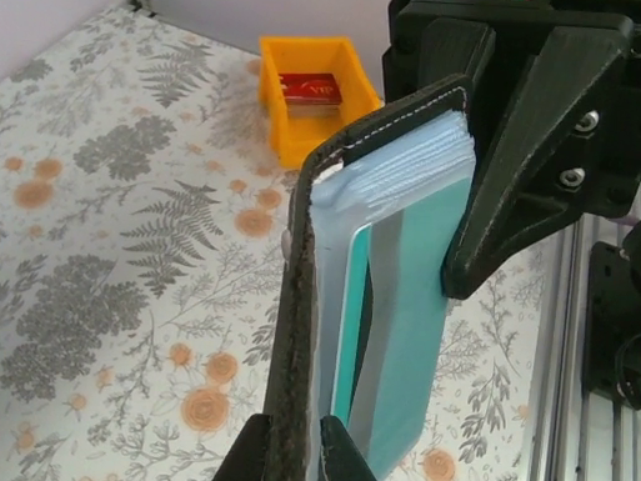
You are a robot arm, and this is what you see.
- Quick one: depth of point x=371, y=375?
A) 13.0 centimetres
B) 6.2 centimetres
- A)
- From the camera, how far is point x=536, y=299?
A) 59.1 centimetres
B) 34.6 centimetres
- A)
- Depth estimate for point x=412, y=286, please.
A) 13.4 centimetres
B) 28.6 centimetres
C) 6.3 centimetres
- A)
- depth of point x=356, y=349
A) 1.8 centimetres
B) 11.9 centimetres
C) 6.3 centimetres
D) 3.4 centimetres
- B)
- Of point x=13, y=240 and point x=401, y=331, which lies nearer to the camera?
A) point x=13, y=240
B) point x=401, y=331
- B)
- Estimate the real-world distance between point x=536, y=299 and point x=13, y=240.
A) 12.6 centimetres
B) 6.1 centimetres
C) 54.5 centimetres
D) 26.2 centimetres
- C)
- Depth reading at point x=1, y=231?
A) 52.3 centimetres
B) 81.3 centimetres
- A)
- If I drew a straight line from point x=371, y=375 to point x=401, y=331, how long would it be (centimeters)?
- 1.4 centimetres
